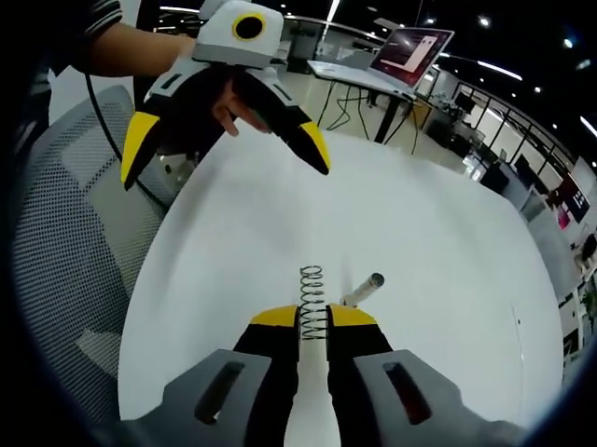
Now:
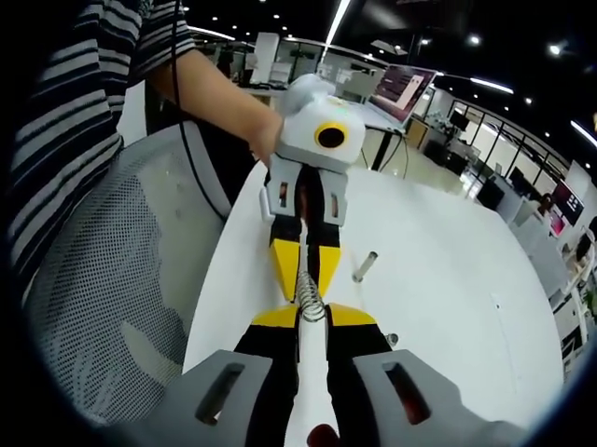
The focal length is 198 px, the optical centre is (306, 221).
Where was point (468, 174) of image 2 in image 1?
[472, 158]
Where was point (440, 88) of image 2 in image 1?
[445, 70]
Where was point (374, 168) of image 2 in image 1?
[377, 140]
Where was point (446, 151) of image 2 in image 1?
[450, 132]
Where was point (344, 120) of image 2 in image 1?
moved
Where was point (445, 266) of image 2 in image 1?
[468, 273]
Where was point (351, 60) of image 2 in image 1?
[353, 38]
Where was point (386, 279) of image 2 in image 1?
[394, 302]
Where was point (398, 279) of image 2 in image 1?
[411, 300]
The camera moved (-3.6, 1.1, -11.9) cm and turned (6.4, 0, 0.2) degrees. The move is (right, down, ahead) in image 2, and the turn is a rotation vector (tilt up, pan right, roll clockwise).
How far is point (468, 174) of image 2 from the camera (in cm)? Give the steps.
Same point in image 1: (472, 158)
Lens distortion: too large to triangulate
Estimated depth ≈ 382.8 cm
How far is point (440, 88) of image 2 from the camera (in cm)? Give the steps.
Same point in image 1: (445, 70)
Lens distortion: too large to triangulate
Estimated depth ≈ 386.8 cm
